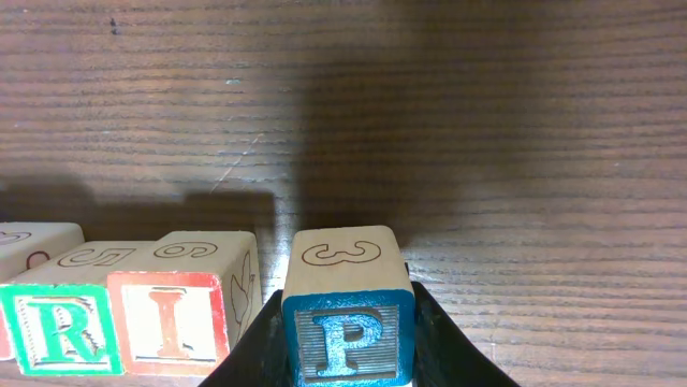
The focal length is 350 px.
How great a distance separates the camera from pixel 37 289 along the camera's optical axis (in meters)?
0.089

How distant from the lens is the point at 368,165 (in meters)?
0.108

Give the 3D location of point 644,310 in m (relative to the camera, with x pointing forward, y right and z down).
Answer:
(0.113, 0.100, 0.039)

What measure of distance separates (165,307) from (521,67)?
11.7cm

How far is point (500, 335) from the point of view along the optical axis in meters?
0.118

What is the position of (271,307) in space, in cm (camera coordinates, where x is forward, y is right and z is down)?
(7.8, -1.6, 2.6)

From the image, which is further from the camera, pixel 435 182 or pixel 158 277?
pixel 435 182

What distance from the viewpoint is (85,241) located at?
0.120 m

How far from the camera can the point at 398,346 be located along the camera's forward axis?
0.075 meters

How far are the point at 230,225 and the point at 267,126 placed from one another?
35 millimetres

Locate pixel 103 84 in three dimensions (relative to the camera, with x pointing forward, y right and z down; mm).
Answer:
(107, -73, -33)

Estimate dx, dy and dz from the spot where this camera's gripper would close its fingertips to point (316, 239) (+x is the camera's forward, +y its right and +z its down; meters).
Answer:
(0.005, -0.007, -0.021)

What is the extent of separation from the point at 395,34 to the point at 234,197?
0.069 meters

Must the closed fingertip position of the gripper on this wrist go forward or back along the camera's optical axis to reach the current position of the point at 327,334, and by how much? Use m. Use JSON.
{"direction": "back", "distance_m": 0.017}

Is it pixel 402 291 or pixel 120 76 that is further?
pixel 120 76

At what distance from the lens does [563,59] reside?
9.8 cm

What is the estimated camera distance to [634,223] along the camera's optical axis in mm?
107

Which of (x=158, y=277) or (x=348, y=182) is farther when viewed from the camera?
(x=348, y=182)

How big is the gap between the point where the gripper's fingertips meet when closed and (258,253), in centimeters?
3.7

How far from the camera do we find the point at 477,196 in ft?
0.354

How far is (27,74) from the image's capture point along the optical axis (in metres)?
0.107

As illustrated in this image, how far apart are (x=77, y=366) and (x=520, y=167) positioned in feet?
0.453

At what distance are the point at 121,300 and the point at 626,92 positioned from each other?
0.149 metres

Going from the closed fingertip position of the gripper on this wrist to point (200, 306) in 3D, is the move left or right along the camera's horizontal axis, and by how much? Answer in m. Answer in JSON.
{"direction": "left", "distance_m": 0.035}

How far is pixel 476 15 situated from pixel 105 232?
0.444 ft
